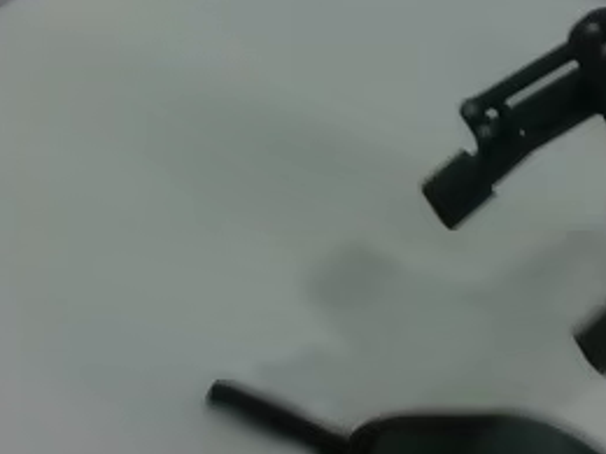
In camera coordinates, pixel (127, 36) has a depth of 28 inches.
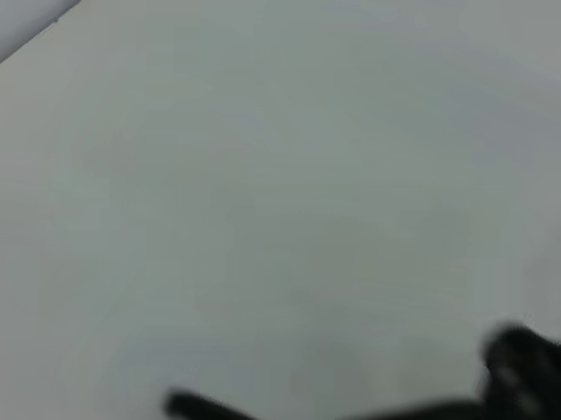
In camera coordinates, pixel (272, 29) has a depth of 24 inches.
